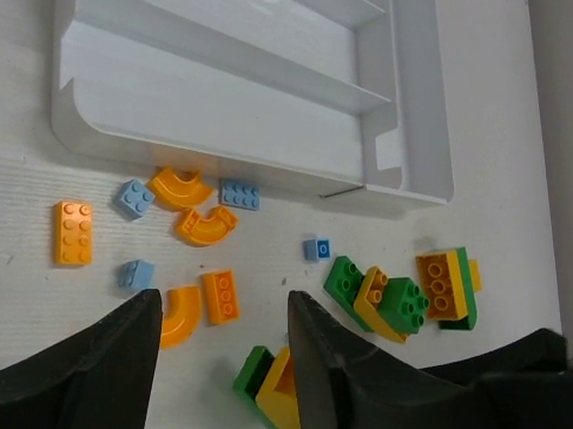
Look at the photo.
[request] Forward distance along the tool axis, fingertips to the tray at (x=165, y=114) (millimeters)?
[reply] 158 mm
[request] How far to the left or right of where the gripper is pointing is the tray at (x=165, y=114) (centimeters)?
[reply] left: 4.4 cm
